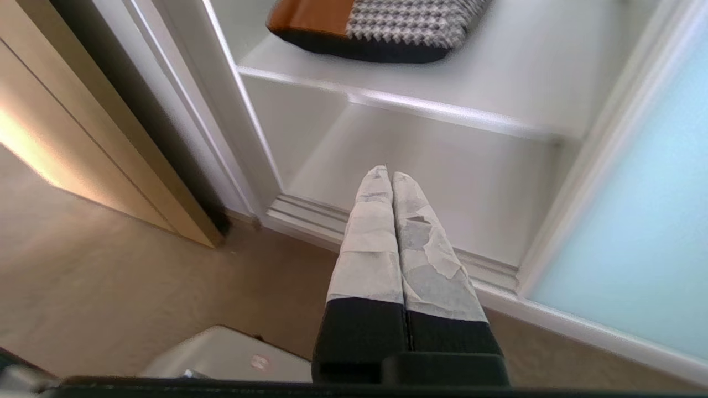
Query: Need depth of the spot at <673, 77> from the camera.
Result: approximately 0.377m
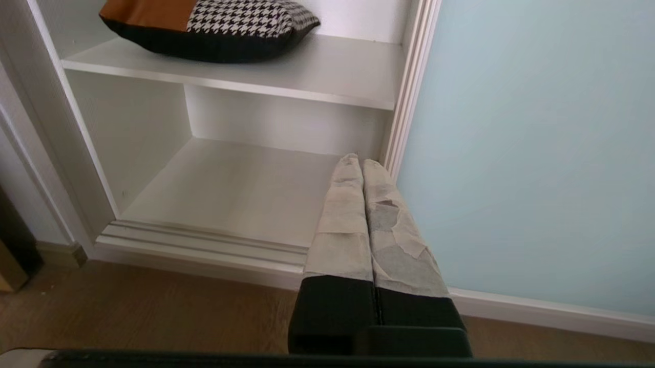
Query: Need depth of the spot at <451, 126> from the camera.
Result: approximately 0.579m
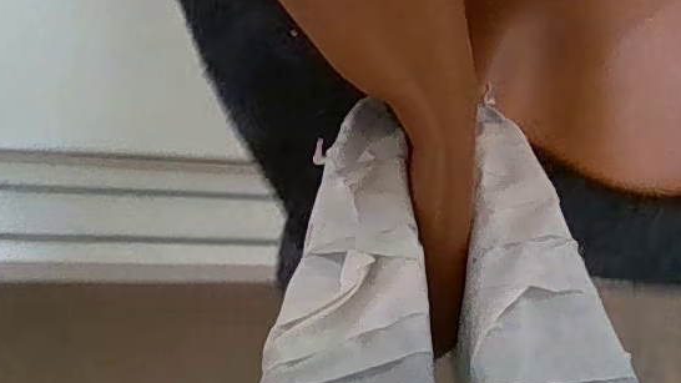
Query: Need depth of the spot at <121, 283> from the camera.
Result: approximately 0.764m
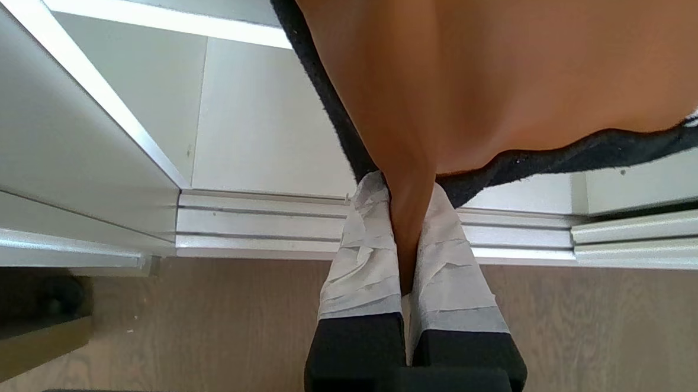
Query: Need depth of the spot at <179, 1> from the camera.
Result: approximately 0.206m
